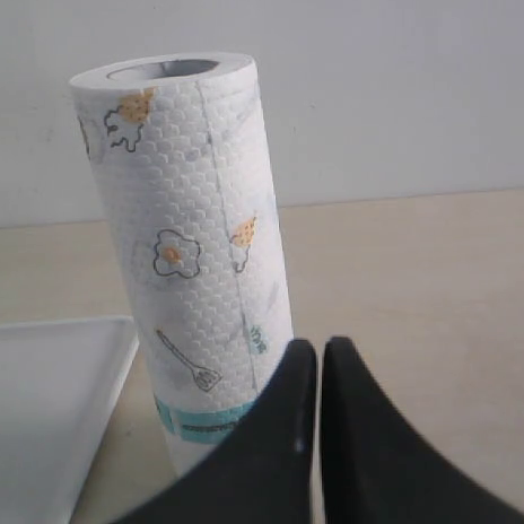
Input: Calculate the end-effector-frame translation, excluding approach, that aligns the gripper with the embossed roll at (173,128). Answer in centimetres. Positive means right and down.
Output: [-5.8, -3.2]
